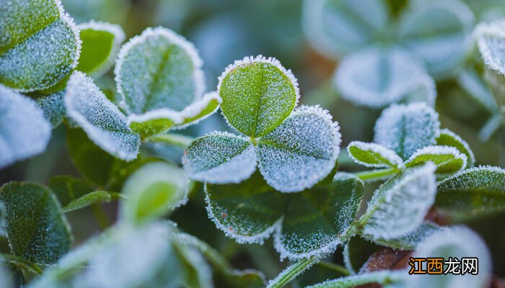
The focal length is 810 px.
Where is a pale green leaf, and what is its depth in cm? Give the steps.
Pixel: (257, 94)
Opposite edges: (229, 123), (284, 68)
Span in the image = sqrt((284 - 229)**2 + (123 - 68)**2) = 78 px
Real span ~ 1.1 cm
Depth = focal length * real span / span in the image = 810 * 1.1 / 78 = 11.4 cm
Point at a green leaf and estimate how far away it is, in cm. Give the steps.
Pixel: (286, 213)
Opposite edges: (208, 212), (354, 216)
Span in the image = sqrt((354 - 208)**2 + (216 - 212)**2) = 146 px
Real span ~ 2.1 cm
Depth = focal length * real span / span in the image = 810 * 2.1 / 146 = 11.7 cm
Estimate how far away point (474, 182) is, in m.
0.12
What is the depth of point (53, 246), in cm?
11.1
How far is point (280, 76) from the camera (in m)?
0.11
